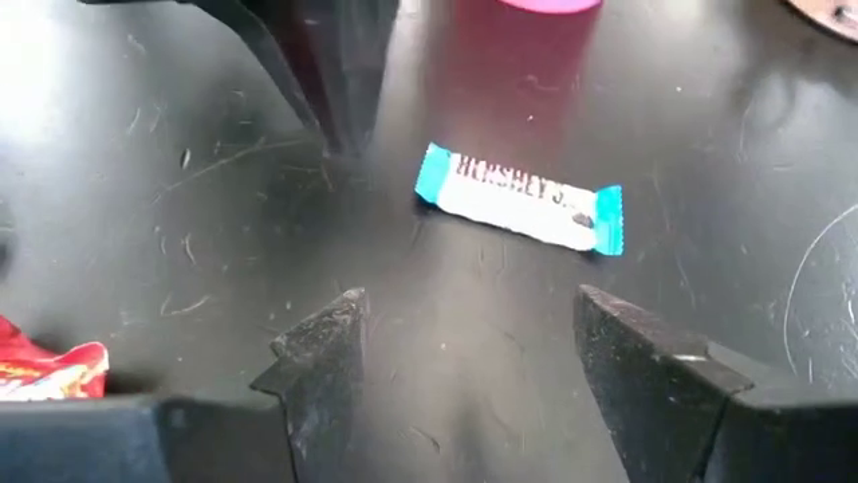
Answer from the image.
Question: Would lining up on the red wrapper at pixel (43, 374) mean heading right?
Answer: No

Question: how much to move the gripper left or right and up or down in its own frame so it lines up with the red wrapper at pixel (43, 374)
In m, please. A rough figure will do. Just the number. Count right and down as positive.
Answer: (-0.13, 0.03)

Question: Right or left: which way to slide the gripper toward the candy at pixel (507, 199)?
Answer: right

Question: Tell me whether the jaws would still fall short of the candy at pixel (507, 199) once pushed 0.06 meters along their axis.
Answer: Yes

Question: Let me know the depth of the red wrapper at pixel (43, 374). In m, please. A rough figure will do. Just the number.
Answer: 0.13

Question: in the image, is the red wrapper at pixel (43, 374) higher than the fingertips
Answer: No

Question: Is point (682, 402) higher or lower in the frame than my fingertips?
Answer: Lower

